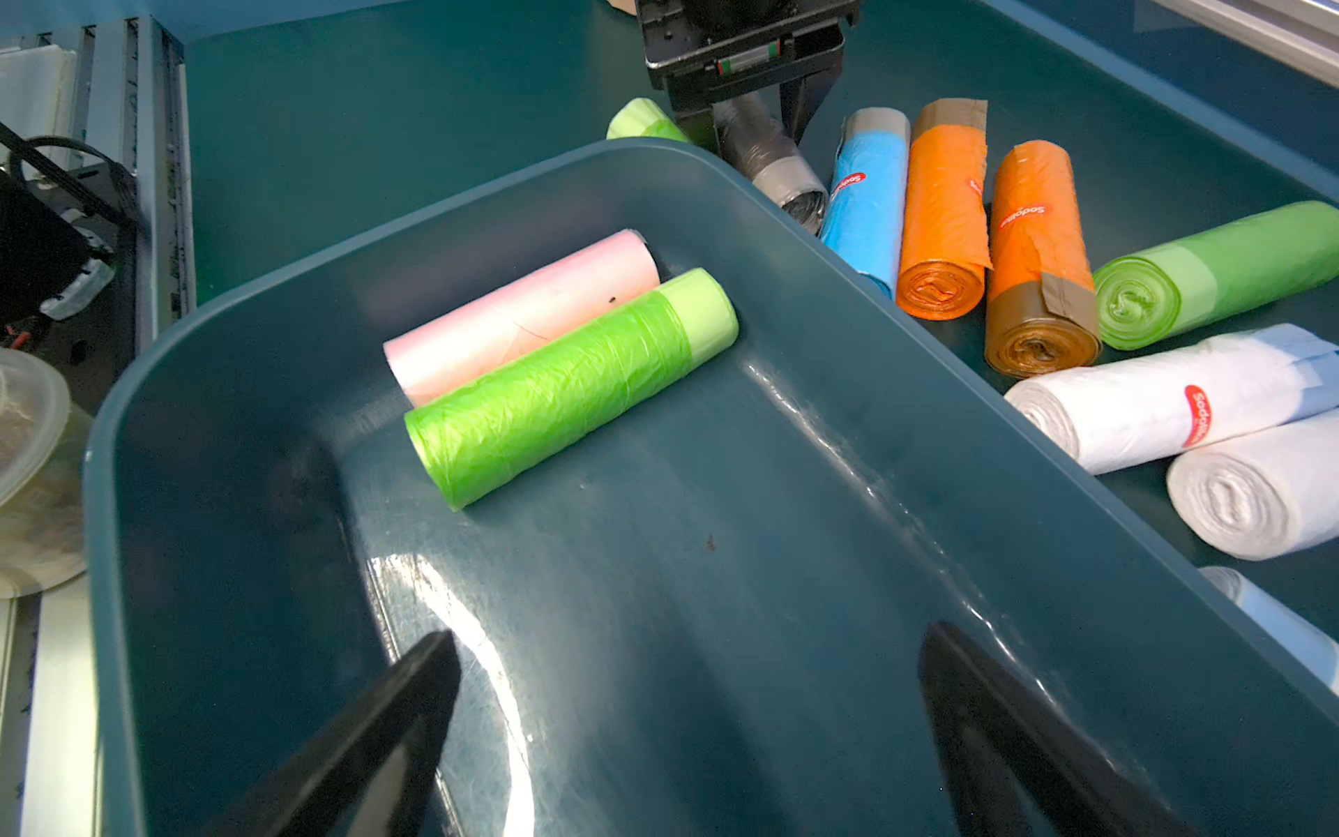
Suppose the orange roll at pixel <946, 248> got nudged directly toward the green roll at pixel <513, 416>. Would it move to the left or right in the image?
Answer:
left
If a strip of tape covers one side edge of the picture far enough to hide the green roll at pixel <513, 416> but not the blue roll at pixel <862, 231>, which edge is it on: left or right?
Answer:
left
